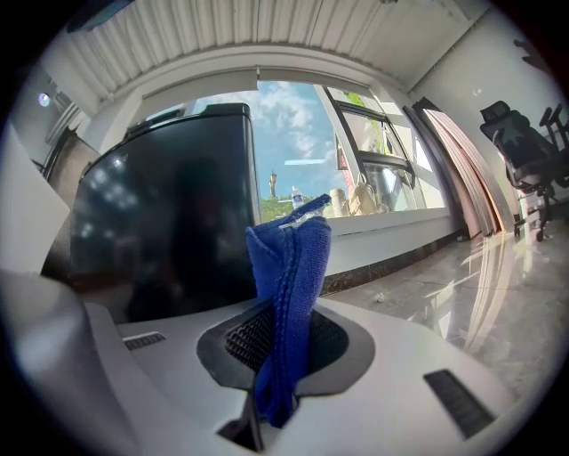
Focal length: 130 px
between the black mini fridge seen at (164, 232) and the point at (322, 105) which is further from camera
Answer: point at (322, 105)
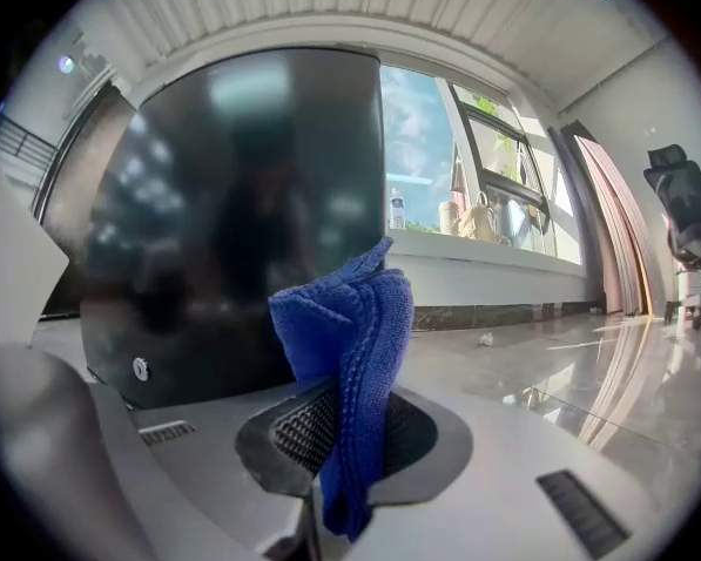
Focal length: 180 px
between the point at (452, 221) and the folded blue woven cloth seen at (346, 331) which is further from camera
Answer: point at (452, 221)
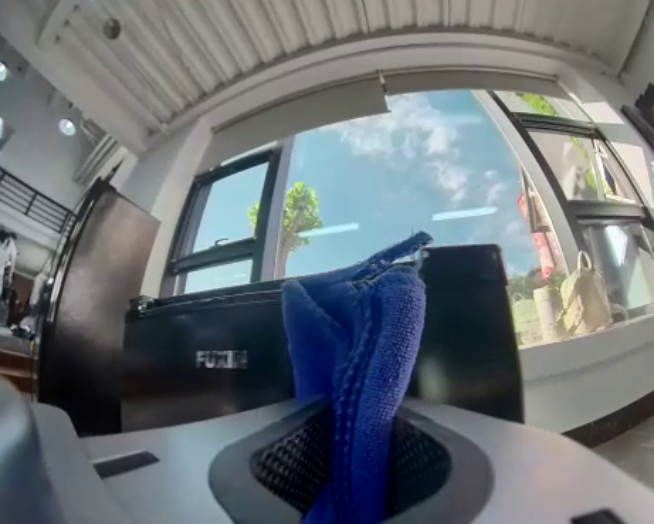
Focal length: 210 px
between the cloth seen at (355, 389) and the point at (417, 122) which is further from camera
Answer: point at (417, 122)
